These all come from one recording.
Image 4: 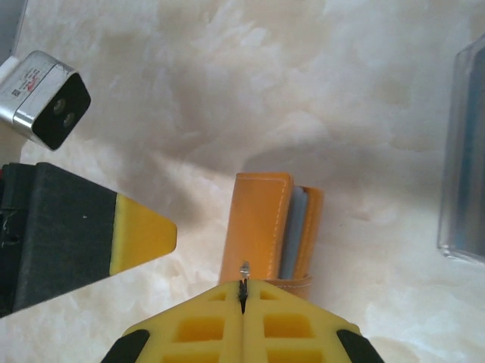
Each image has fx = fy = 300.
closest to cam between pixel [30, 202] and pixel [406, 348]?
Pixel [30, 202]
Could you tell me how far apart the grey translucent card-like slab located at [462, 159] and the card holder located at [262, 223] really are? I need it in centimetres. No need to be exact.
10 cm
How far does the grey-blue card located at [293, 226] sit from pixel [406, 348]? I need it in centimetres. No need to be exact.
9 cm
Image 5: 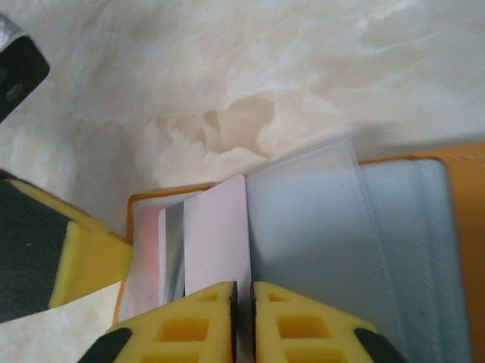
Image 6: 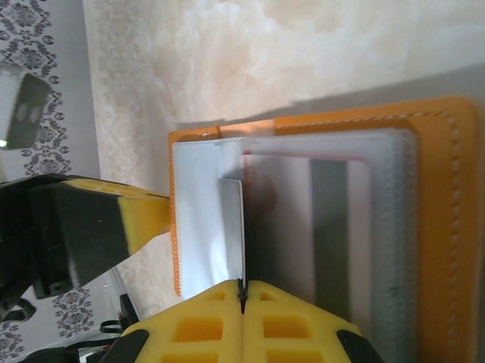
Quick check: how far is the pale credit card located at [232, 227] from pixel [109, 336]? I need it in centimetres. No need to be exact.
45 cm
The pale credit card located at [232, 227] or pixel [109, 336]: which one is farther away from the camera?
Pixel [109, 336]
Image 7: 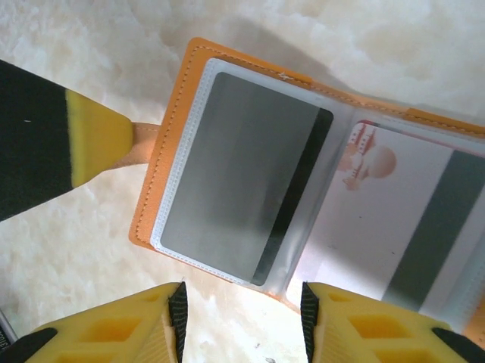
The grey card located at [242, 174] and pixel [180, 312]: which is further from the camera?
The grey card located at [242, 174]
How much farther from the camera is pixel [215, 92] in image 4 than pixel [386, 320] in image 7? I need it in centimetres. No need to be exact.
16 cm
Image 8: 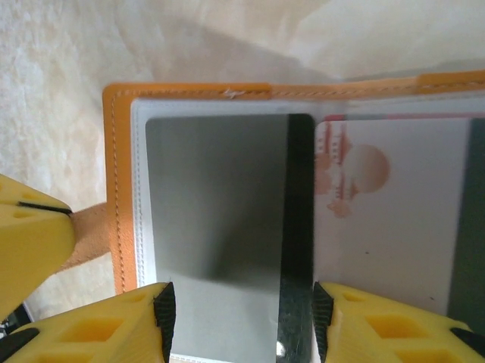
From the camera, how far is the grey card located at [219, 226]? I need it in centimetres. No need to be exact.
10 cm
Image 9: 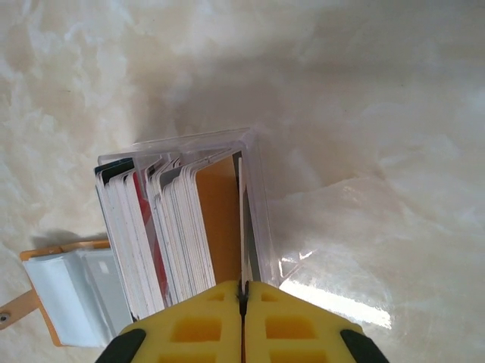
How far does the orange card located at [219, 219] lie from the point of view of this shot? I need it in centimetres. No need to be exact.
14 cm
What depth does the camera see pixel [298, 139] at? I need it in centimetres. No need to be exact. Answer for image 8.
9 cm
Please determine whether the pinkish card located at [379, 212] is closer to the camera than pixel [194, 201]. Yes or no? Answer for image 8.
Yes
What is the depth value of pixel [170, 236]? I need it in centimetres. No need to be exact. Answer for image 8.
10 cm
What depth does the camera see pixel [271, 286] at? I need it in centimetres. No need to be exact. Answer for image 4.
8 cm
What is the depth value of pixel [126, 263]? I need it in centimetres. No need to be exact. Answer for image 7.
21 cm
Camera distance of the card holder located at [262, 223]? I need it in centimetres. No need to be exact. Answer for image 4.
15 cm
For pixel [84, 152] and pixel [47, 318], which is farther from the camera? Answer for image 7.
Pixel [47, 318]
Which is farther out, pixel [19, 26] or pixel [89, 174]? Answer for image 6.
Pixel [89, 174]
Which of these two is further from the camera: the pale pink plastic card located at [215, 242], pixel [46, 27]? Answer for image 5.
Pixel [46, 27]
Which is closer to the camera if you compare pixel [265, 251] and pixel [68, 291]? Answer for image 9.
Pixel [265, 251]
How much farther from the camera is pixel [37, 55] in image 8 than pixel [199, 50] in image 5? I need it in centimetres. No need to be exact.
8 cm
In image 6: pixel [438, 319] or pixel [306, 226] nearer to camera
Pixel [438, 319]
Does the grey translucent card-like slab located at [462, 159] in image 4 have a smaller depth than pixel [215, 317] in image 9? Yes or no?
No
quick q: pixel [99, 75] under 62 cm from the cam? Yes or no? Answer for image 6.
Yes
